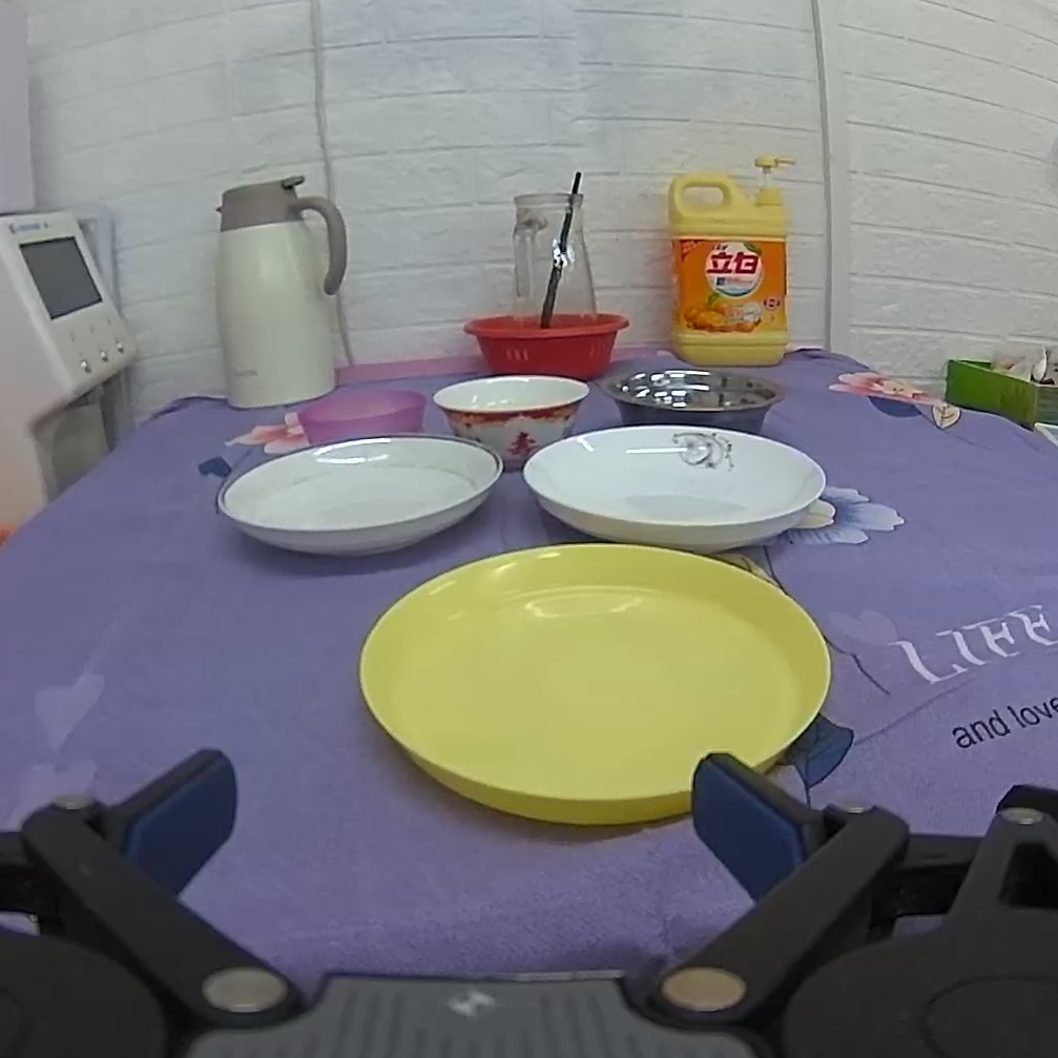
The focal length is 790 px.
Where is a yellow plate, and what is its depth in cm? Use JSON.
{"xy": [550, 681], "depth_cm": 30.8}
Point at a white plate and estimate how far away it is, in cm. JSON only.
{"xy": [375, 496], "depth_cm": 50.1}
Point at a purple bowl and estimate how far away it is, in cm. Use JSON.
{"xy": [375, 420], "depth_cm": 55.7}
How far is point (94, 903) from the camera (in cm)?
6.8
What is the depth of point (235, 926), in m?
0.20
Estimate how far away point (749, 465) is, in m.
0.49
